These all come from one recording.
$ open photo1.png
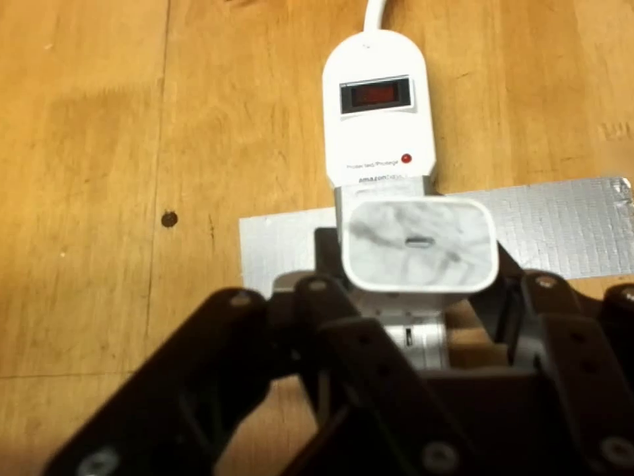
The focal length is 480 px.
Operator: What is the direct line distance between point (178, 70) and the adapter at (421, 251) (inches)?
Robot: About 8.6 inches.
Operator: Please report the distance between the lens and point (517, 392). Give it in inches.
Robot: About 3.5 inches.
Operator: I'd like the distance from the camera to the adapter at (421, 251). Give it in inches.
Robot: About 5.5 inches.
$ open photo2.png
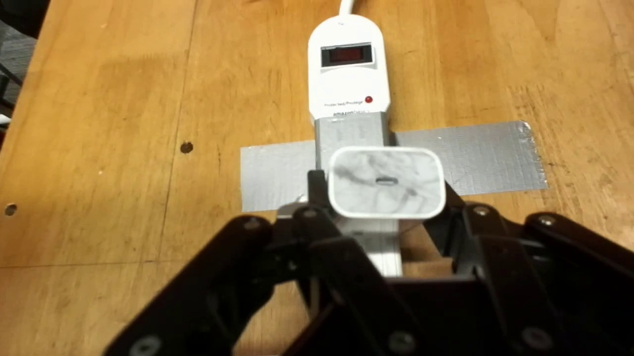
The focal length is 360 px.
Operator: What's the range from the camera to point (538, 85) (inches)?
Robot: About 9.6 inches.
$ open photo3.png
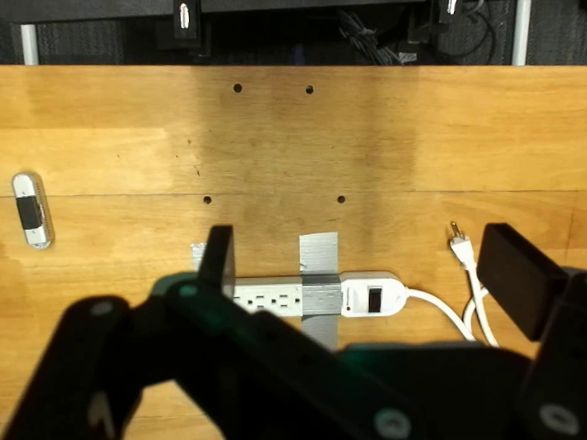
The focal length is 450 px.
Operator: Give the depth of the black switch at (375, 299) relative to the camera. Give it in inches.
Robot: About 21.3 inches.
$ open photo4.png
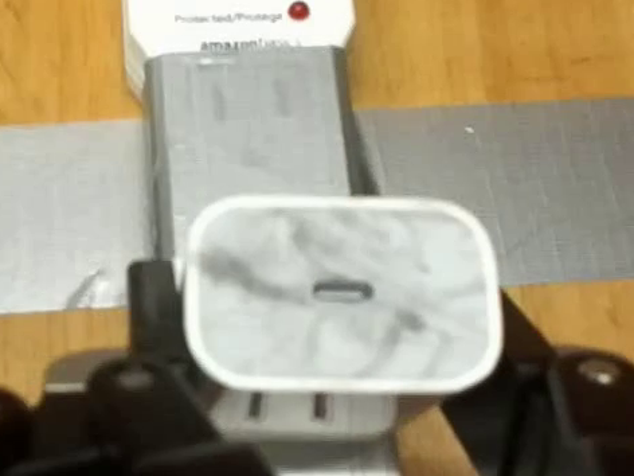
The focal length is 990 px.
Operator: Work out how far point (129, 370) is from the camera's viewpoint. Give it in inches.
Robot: About 4.8 inches.
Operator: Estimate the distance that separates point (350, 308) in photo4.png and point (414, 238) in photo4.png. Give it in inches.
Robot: About 0.6 inches.
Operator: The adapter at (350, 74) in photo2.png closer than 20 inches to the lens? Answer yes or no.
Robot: Yes.
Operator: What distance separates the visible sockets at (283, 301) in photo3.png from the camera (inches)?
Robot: About 21.5 inches.
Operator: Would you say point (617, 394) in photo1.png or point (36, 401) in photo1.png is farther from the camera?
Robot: Point (36, 401) in photo1.png.
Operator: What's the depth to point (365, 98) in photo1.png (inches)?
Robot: About 8.9 inches.
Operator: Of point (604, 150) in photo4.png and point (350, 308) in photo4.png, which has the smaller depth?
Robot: Point (350, 308) in photo4.png.
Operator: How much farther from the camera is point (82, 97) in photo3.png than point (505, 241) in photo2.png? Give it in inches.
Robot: 15.6 inches.
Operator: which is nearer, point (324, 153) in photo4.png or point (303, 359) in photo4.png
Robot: Point (303, 359) in photo4.png.
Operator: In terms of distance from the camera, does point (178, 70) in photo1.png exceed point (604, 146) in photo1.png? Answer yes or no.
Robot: Yes.
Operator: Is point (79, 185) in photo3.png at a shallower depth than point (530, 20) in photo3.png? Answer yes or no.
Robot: Yes.
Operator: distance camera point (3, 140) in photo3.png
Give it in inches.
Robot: About 20.0 inches.
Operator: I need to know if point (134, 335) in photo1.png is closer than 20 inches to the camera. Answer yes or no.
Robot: Yes.
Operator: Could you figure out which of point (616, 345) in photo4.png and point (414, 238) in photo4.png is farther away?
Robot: Point (616, 345) in photo4.png.
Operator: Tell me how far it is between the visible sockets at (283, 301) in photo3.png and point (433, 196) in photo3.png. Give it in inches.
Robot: About 8.7 inches.
